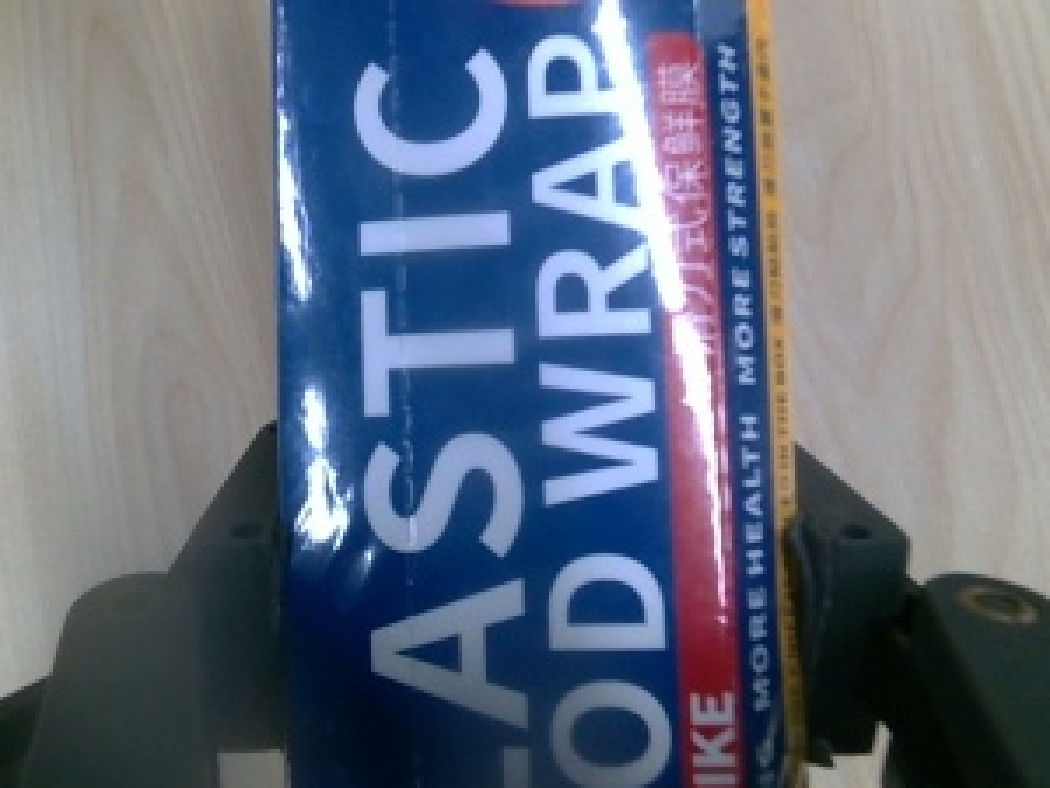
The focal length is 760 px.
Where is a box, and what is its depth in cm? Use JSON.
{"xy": [537, 478], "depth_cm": 5.8}
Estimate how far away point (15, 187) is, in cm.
18.6
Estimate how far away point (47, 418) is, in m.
0.18
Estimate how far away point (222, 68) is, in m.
0.19
